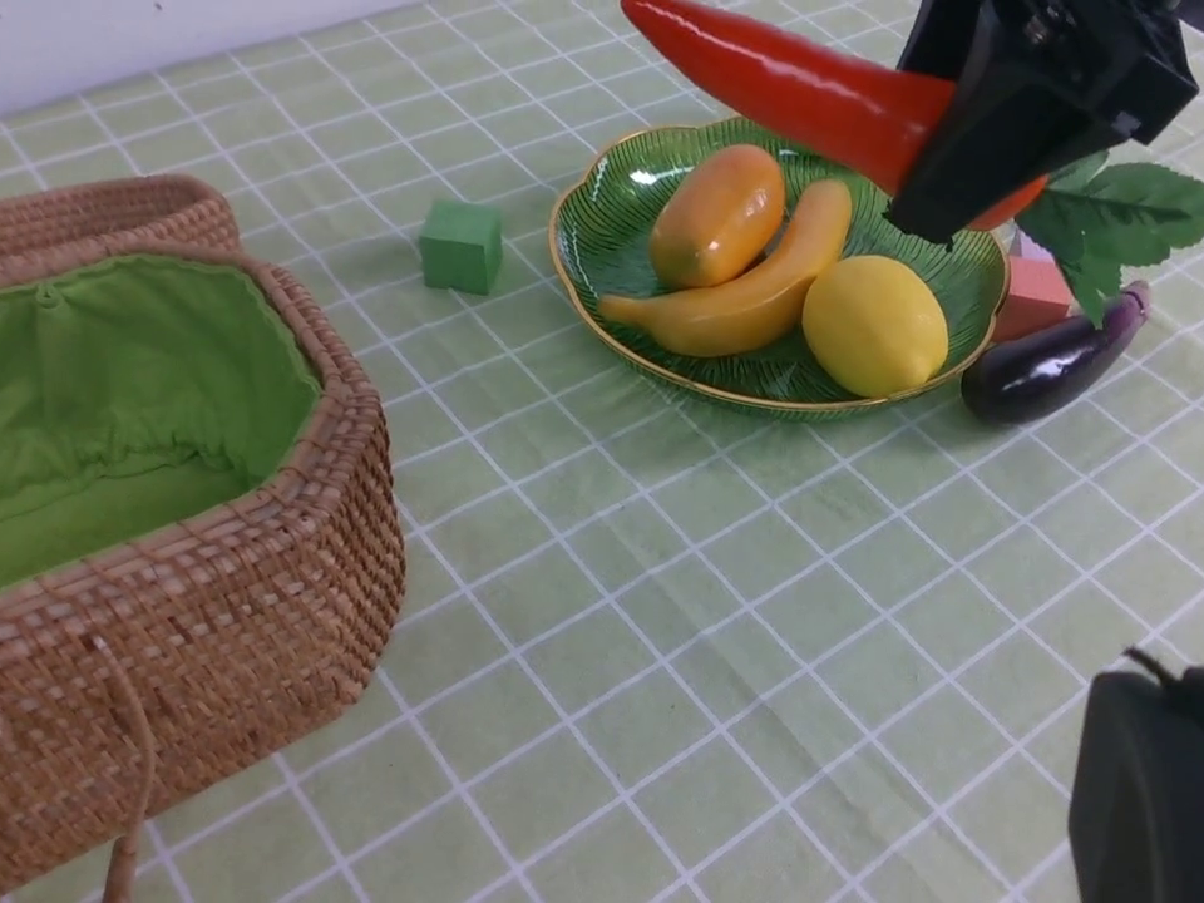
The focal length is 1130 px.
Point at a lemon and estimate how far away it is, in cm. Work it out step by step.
Position in the image: (878, 324)
Edges: (834, 266), (916, 388)
Span in pixels = √((916 - 834)² + (388 - 266)²) = 147 px
True span ≈ 7.2 cm
Depth = focal length · true span / span in pixels = 1130 · 7.2 / 147 = 55.3 cm
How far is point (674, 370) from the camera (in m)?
0.589
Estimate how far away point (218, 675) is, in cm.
37.0
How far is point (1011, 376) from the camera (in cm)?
57.8
